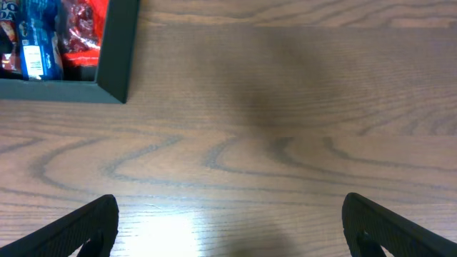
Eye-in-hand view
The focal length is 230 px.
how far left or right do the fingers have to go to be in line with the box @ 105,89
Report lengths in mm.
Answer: Left by 142 millimeters
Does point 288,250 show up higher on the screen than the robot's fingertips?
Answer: No
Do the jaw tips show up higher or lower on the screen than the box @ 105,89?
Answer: Lower
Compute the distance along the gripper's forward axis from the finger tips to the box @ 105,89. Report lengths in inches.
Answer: About 7.4 inches
